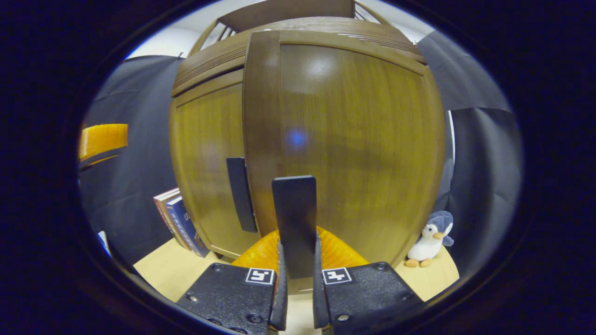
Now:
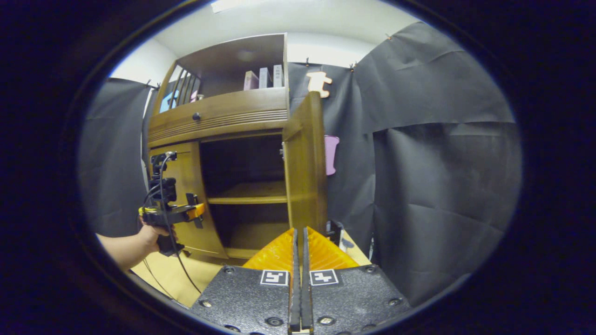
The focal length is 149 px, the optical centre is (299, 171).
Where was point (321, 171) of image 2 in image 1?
moved
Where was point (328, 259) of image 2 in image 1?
on the gripper
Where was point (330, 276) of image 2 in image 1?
on the gripper
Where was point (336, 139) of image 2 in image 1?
hidden
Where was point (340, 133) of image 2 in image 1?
hidden
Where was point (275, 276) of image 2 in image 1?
on the gripper
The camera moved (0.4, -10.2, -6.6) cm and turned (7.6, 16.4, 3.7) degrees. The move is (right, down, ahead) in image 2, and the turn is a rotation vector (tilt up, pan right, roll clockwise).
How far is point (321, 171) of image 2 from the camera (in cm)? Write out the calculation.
Same point in image 1: it moved, so can't triangulate
Depth by eye ≈ 13.0 cm
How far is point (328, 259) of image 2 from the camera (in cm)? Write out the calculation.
Same point in image 1: it moves with the camera, so can't triangulate
Depth by eye ≈ 8.2 cm
